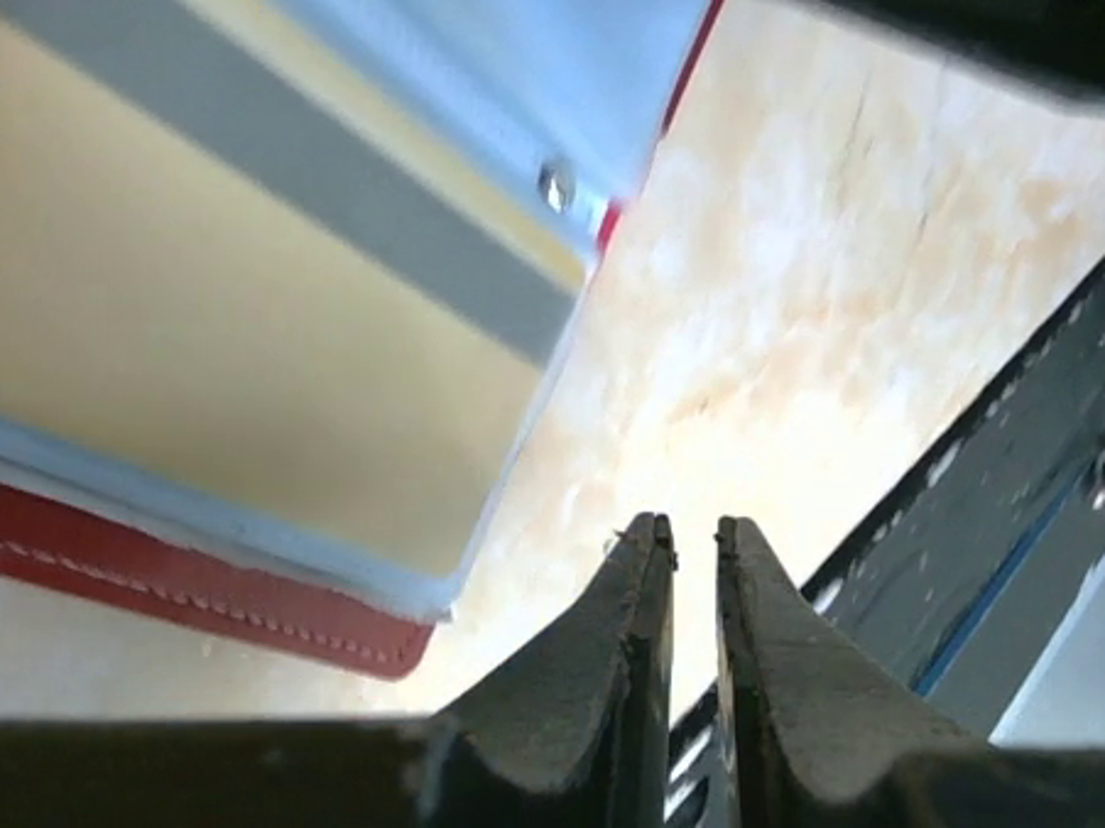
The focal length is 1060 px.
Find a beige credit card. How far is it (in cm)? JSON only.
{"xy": [167, 253], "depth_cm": 12.1}
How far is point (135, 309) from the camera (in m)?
0.120
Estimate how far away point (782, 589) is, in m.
0.113
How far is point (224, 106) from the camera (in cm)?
12.2
